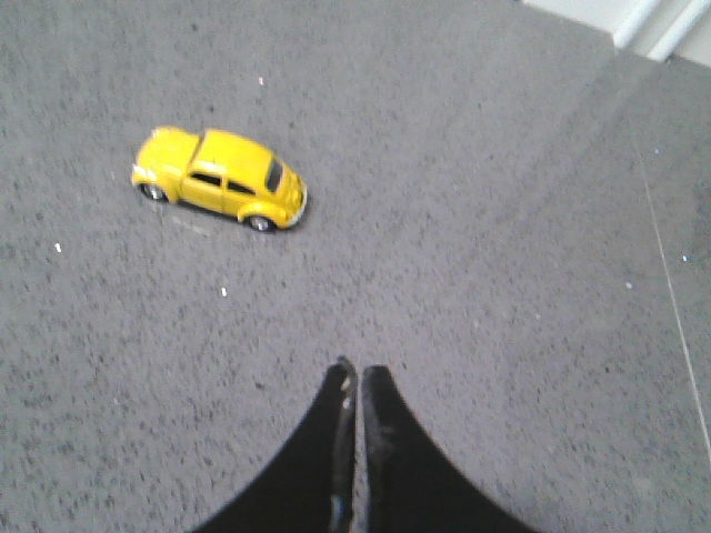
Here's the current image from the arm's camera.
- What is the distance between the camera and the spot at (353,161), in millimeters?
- 420 millimeters
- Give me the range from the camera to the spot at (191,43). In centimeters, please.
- 44.2 centimeters
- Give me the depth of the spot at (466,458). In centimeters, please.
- 31.6 centimeters
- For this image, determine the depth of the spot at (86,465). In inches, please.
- 10.4 inches
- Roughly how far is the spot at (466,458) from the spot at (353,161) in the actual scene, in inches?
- 8.9 inches
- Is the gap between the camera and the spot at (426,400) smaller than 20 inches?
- yes
